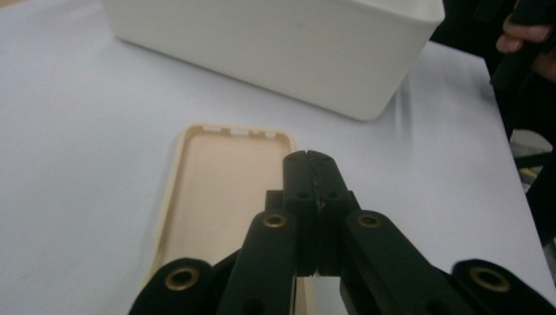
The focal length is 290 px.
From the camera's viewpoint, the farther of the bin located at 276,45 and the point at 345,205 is the bin located at 276,45.
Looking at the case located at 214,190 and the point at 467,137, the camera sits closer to the case located at 214,190.
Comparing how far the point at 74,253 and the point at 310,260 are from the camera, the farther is the point at 74,253.
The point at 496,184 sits 23.3cm from the camera.
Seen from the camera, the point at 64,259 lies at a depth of 14.0cm.
